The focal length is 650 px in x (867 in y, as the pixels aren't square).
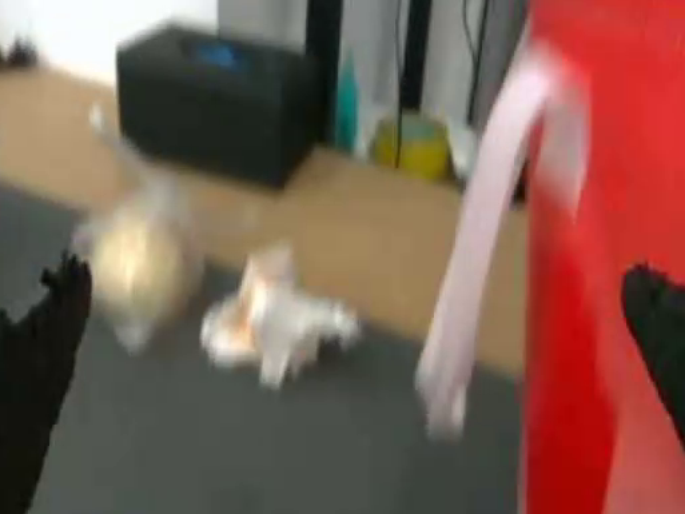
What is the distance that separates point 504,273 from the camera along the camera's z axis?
64.4cm

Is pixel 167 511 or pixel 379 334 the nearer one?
pixel 167 511

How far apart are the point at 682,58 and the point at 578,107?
0.028 m

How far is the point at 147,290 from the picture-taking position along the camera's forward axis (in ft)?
1.578

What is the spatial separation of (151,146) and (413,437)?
417 millimetres

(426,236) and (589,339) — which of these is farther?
(426,236)

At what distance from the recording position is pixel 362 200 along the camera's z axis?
2.382ft

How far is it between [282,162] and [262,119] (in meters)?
0.041

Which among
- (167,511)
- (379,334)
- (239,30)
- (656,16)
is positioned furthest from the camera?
(239,30)

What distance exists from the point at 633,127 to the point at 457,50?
174.0 cm

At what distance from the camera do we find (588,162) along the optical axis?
0.149m

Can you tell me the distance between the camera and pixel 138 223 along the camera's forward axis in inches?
19.66

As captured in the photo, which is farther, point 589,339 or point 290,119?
point 290,119

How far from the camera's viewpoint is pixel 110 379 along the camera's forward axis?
45.8cm

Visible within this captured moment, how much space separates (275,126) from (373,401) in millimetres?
278

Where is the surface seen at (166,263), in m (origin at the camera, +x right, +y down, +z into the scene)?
(-0.138, 0.004, 0.496)

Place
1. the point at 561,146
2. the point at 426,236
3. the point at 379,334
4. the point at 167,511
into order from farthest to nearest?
1. the point at 426,236
2. the point at 379,334
3. the point at 167,511
4. the point at 561,146

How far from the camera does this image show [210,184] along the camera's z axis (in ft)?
2.314

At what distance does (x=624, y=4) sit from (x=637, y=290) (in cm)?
4.5

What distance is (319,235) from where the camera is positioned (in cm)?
66.2

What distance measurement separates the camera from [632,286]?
121mm

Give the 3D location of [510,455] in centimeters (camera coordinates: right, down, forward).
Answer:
(11.6, 10.4, 45.5)

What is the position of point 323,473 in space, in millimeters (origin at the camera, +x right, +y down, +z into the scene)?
(-14, 107, 423)
